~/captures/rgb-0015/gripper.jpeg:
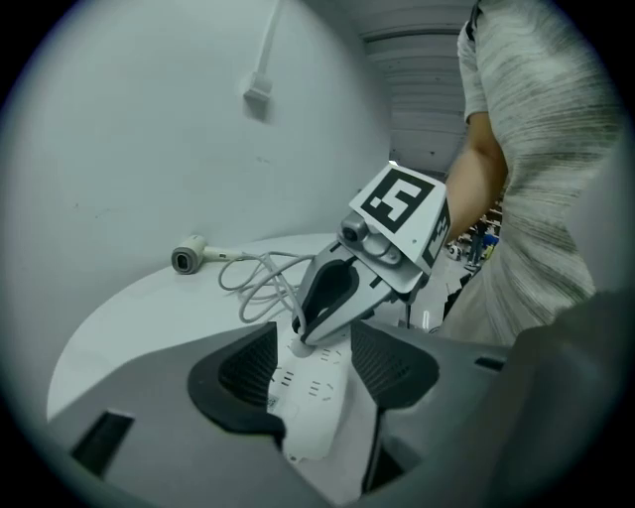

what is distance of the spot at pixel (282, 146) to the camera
53.4 cm
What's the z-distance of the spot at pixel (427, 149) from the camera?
303.1 cm
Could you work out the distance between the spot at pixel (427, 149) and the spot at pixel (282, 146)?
462.1 cm
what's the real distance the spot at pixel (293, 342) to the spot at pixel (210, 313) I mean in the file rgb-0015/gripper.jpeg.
16.5 cm
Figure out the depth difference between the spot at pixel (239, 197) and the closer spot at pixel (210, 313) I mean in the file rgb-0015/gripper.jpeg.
25.2 cm
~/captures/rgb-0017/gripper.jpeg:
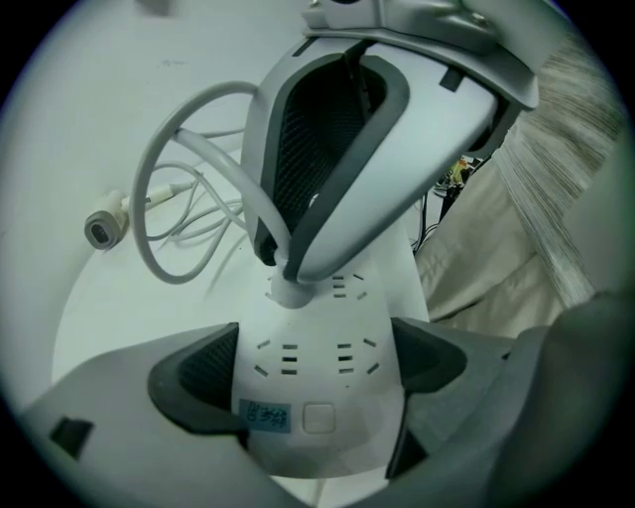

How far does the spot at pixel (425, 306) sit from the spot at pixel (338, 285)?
9.4 cm
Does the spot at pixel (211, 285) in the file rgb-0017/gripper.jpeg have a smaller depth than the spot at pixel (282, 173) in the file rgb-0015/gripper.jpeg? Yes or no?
yes
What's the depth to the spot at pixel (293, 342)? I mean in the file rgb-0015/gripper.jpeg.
16.7 cm
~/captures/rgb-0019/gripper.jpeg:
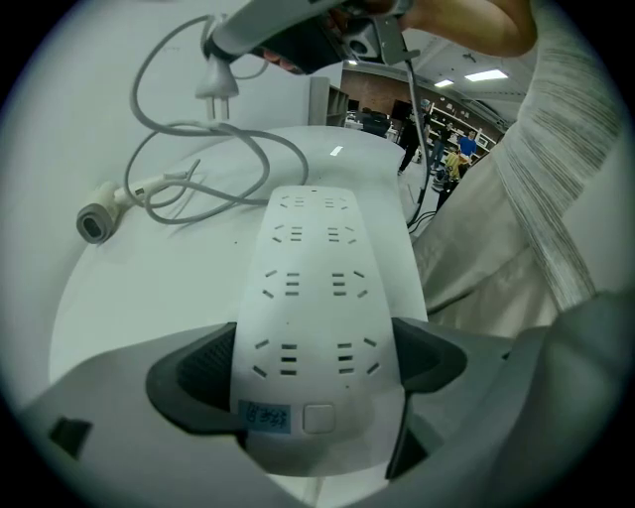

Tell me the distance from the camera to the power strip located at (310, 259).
10.3 cm
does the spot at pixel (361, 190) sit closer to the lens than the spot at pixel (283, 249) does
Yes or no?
no
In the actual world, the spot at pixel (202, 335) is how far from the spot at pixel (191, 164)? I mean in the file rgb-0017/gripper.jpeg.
51.8 cm
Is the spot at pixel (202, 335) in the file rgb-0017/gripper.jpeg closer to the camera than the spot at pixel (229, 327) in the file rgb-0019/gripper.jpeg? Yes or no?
yes
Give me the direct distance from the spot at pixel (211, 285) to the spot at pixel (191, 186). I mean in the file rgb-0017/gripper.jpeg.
26.2 cm
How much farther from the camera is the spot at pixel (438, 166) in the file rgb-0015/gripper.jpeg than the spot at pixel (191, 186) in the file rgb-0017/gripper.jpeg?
319.1 cm
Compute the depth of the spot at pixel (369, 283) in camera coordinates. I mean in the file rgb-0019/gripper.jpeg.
9.8 cm
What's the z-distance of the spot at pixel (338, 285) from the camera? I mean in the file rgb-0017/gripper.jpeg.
9.8 cm
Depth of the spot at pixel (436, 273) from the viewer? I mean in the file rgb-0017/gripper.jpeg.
26.7 cm
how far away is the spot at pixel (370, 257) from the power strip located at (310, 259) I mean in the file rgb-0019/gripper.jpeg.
4.4 cm
